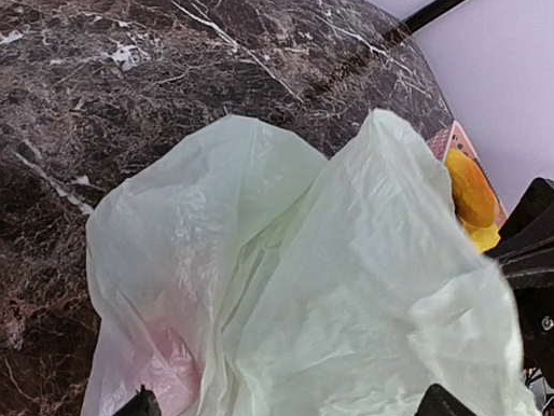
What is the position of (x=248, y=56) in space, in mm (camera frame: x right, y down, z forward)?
(-29, -151, 348)

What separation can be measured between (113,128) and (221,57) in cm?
13.8

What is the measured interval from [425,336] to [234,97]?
0.26 meters

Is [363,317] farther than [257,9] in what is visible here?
No

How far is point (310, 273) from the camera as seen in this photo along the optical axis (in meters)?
0.15

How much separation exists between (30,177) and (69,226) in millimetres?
39

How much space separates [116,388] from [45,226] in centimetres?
9.8

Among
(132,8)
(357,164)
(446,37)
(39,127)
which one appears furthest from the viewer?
(446,37)

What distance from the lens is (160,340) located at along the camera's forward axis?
0.573 ft

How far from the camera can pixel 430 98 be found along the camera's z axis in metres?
0.67

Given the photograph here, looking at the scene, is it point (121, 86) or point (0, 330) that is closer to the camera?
point (0, 330)

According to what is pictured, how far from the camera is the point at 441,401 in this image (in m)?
0.08

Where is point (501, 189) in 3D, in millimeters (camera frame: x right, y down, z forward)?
(516, -45, 743)

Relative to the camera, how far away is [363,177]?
0.14m

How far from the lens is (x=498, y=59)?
0.70 meters

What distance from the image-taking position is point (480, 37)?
2.361 ft

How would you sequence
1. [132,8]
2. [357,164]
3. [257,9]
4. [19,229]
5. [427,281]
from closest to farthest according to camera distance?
[427,281] < [357,164] < [19,229] < [132,8] < [257,9]

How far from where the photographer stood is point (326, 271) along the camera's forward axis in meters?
0.14

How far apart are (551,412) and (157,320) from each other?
1007 mm

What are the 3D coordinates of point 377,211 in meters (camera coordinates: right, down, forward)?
(0.037, 0.001, 0.134)

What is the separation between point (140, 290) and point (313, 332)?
8.8cm

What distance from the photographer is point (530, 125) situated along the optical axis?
0.67 m
